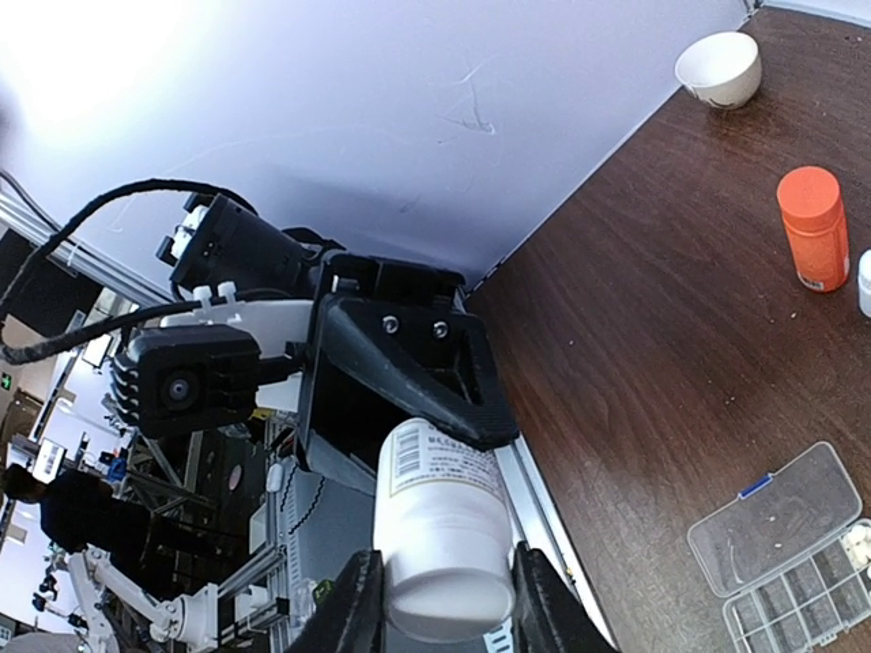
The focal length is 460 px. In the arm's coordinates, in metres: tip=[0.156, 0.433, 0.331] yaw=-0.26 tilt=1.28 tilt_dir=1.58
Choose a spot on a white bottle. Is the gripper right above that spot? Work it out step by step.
White bottle: at (442, 527)
Going straight down, the gripper lands at: (449, 570)
Gap right in the image ≈ 0.007 m
Gap up in the image ≈ 0.007 m
Image right, in the arm's axes = (cos(yaw), sin(yaw)) = (cos(-0.26), sin(-0.26)) = (0.966, -0.257)
Image up, in the arm's axes = (-sin(yaw), cos(yaw)) = (0.257, 0.966)
Move = gap right × image right + gap up × image up = 0.007 × (0.966, -0.257) + 0.007 × (0.257, 0.966) = (0.009, 0.005) m
Goal = tip + move = (0.156, 0.433) + (0.009, 0.005) = (0.165, 0.438) m
Distance to move = √(0.009² + 0.005²) = 0.010 m
Lined up (within 0.02 m)? 0.010 < 0.02, so yes
